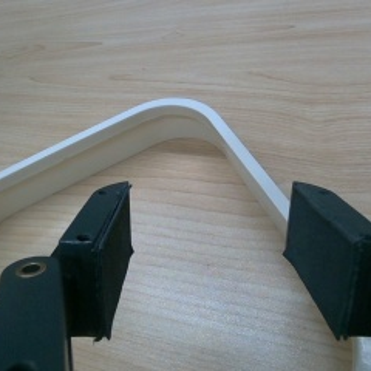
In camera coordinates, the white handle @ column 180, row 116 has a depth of 20.0 cm.
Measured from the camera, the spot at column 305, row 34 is 25.1 cm away.
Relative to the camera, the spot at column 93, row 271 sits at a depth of 7.1 cm.
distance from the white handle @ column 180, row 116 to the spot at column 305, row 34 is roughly 12.8 cm
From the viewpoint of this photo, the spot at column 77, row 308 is 7.3 cm away.
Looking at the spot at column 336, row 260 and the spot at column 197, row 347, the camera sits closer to the spot at column 336, row 260.
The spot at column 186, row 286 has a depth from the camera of 15.9 cm.
